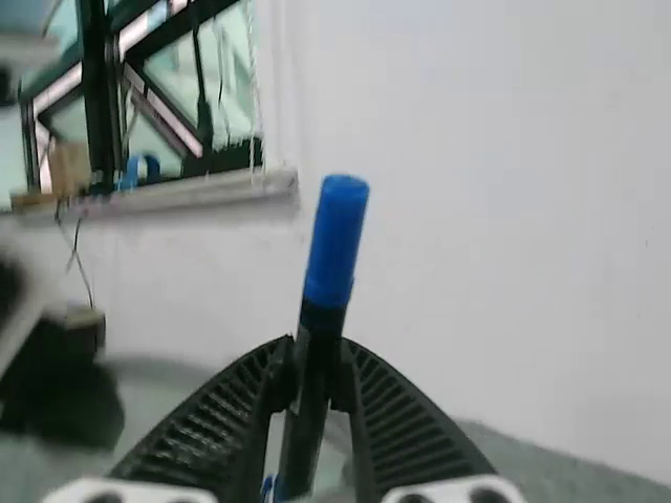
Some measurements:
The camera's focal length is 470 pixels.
The black pen seen at x=332, y=240 — depth? Measure in m. Digits only.
0.107
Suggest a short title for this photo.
Gripper holding a marker-like object
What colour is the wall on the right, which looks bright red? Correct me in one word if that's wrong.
White
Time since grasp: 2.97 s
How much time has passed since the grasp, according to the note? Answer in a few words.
2.97 s
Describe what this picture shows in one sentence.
A black ribbed gripper holds up a dark, pen-like stick with a blue end in front of a pale wall, with a window at the upper left.
